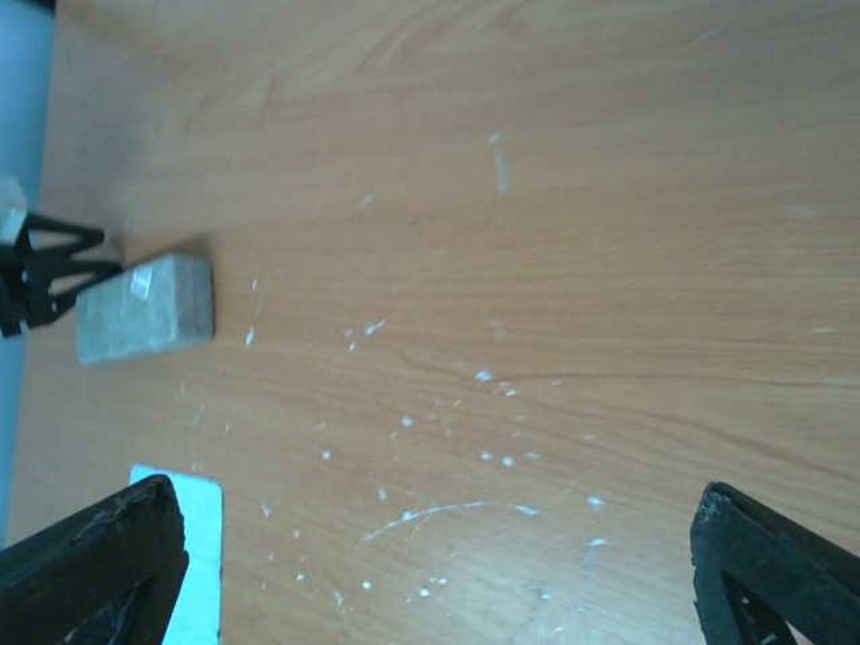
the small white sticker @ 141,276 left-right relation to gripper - left
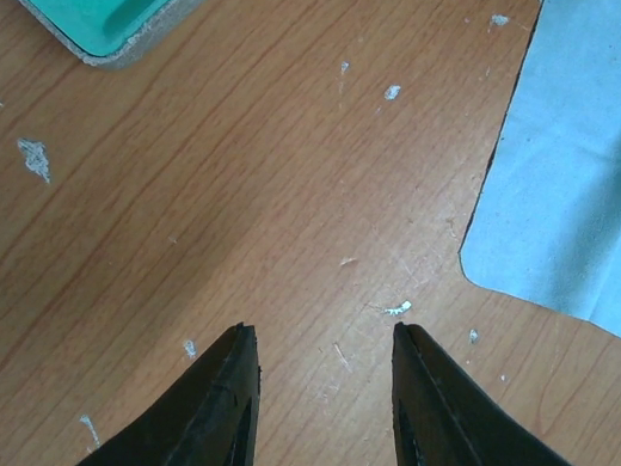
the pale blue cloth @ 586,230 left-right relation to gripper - right
